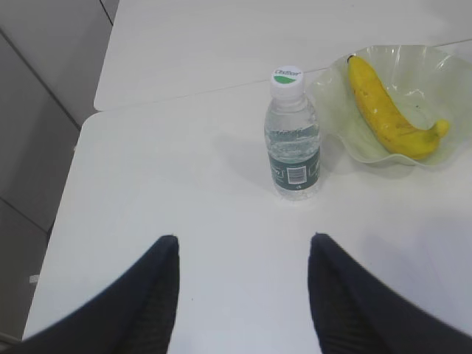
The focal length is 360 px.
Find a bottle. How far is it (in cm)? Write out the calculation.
Pixel: (293, 136)
Edge pixels: (264, 134), (319, 128)
Size in the image = √((319 − 264)² + (134 − 128)²) = 55 px
Actual size ≈ 5.6 cm
Depth = focal length × actual size ÷ size in the image = 360 × 5.6 ÷ 55 = 36.7 cm
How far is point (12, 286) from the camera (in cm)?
100.1
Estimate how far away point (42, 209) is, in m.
1.18
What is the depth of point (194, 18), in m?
0.75
